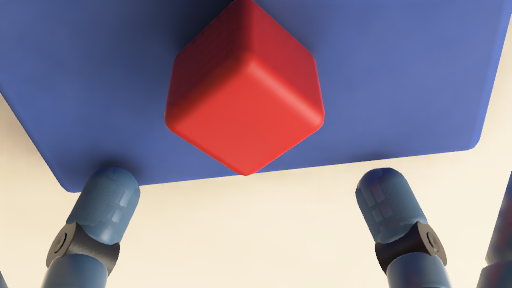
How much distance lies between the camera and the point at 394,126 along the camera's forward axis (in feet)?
0.519

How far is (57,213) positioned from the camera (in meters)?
0.216

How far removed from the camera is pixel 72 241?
14.6cm

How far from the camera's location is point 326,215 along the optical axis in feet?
0.723

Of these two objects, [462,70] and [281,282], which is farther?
[281,282]

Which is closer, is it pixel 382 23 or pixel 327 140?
pixel 382 23

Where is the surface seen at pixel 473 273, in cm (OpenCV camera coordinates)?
(11.4, 6.8, 25.8)

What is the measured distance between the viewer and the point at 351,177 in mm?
203

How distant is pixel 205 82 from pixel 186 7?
0.094 feet

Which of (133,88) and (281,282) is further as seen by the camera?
(281,282)

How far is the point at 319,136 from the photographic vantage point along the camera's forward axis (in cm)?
16.1

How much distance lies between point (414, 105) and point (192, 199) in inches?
4.04

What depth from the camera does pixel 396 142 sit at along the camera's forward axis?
163mm

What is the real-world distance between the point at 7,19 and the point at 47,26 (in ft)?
0.033

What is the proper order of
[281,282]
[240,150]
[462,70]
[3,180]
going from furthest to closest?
[281,282] > [3,180] > [462,70] > [240,150]

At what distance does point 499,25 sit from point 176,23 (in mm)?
87

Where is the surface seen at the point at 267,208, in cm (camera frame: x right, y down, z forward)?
(0.5, 2.8, 21.6)

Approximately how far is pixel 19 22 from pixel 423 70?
11.2cm

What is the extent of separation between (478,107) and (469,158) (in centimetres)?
4.9

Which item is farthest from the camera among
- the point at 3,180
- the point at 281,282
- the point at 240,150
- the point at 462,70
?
the point at 281,282

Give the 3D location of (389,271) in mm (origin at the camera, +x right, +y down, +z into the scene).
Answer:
(41, 39, 150)

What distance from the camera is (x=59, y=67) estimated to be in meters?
0.140

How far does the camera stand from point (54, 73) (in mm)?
141
